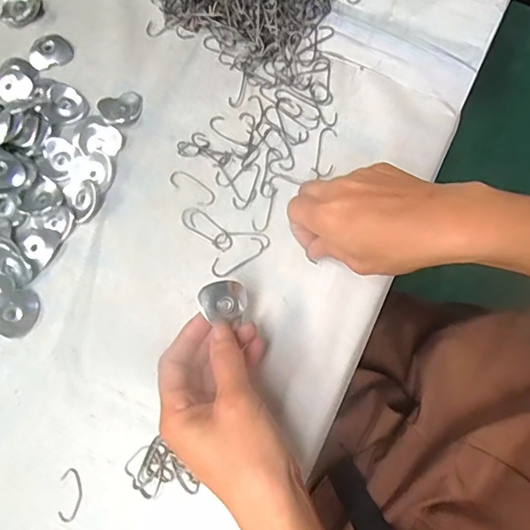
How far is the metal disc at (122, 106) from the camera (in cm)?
40.0
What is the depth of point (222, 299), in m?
0.31
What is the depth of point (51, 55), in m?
0.43
